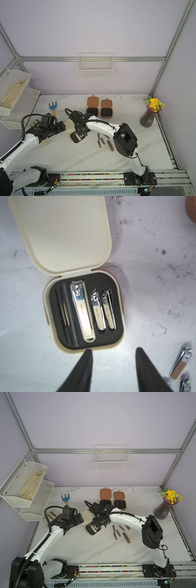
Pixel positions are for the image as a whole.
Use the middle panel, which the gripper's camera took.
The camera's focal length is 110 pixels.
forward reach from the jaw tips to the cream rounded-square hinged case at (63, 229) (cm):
9.2
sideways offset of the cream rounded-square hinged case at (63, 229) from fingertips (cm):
6.3 to the left
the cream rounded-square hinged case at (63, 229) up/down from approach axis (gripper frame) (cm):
9.1 up
